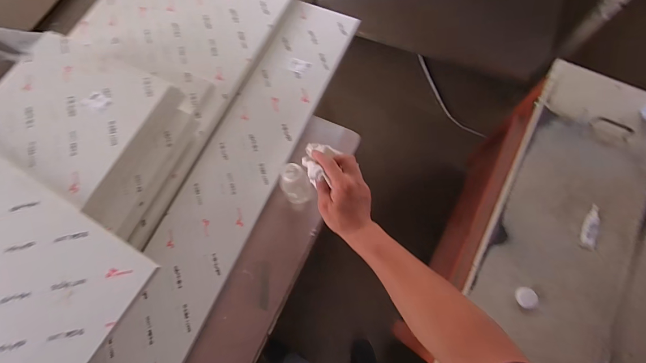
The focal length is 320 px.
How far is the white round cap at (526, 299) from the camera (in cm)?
72.6
